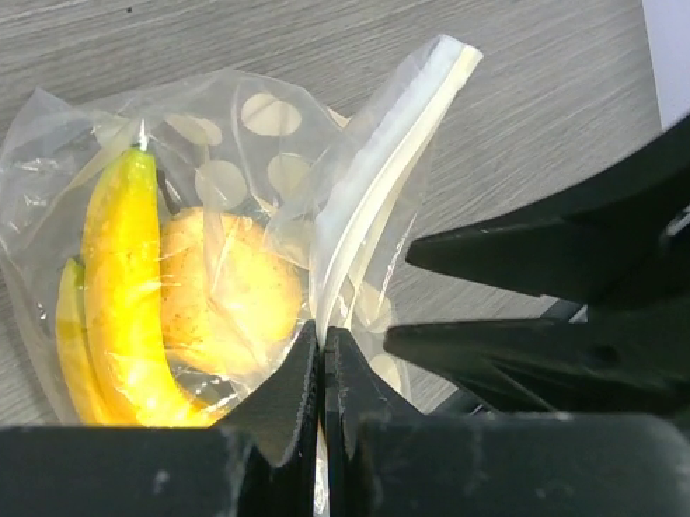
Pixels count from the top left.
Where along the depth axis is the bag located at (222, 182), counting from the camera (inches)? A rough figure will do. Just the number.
11
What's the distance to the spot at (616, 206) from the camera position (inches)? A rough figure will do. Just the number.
7
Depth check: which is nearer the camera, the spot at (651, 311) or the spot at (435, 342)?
spot at (651, 311)
